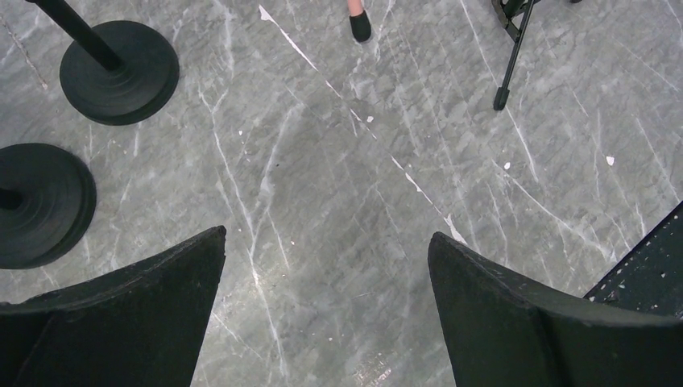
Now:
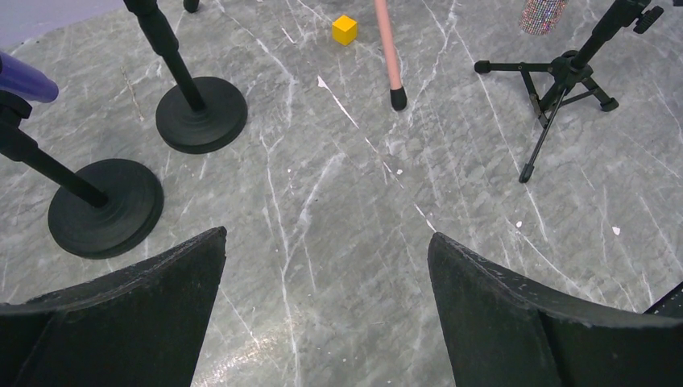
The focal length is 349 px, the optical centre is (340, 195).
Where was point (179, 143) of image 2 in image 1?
[99, 115]
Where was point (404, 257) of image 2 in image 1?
[384, 219]
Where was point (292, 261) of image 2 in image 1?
[259, 240]
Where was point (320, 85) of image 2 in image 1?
[264, 17]
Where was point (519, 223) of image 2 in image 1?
[507, 165]
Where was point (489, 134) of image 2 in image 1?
[470, 60]
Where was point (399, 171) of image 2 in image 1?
[370, 118]
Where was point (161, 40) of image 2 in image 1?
out of view
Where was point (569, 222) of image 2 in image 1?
[560, 157]
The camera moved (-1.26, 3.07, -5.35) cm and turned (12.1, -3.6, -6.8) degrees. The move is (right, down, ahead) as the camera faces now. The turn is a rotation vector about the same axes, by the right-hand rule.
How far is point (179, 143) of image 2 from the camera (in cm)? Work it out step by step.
Same point in image 1: (99, 115)
Lens distortion: small
Without the rotation = (99, 115) rotated by (-12.1, 3.6, 6.8) degrees = (143, 167)
Parallax in x = 143 − 179 = -36 px
Pixels from centre = 143 − 340 = -197 px
Depth = (focal length × move right − pixels from centre × move ahead) / parallax = (349 × (-1.26) − (-197) × (-5.35)) / (-36) = (-439.74 − 1053.95) / (-36) = -1493.69 / (-36) = 41.5 cm
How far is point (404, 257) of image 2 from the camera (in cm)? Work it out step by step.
Same point in image 1: (384, 219)
Lens distortion: small
Without the rotation = (384, 219) rotated by (-12.1, 3.6, 6.8) degrees = (401, 303)
Parallax in y = 303 − 257 = 46 px
Pixels from centre = 303 − 195 = 108 px
Depth = (focal length × move down − pixels from centre × move ahead) / parallax = (349 × 3.07 − 108 × (-5.35)) / 46 = (1071.43 − (-577.8)) / 46 = 1649.23 / 46 = 35.9 cm
